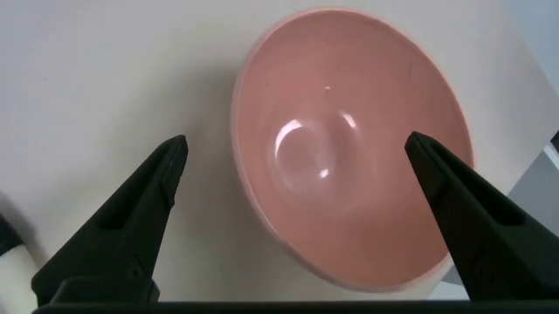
From where the camera stands, is the point at (x=154, y=125) or the point at (x=446, y=221) closer? the point at (x=446, y=221)
From where the camera stands, is the point at (x=57, y=187) or the pink bowl at (x=349, y=157) closer? the point at (x=57, y=187)
Depth of the point at (x=60, y=124) from the viewer? Report lengths in cm. Close to 17.5 centimeters.
The point at (x=337, y=191) is how far from the camera? Report lengths in cm. Close to 21.0 centimeters.
Estimate the distance between the camera and the point at (x=207, y=195). Report lengths in cm. The point at (x=207, y=195) sits about 19.6 centimeters away.
the depth at the point at (x=370, y=50)? Report lengths in cm. It's about 18.6 centimeters away.
Let me check the distance from the point at (x=370, y=50) to the point at (x=57, y=187). Report lengths in cm. ~21.0 centimeters
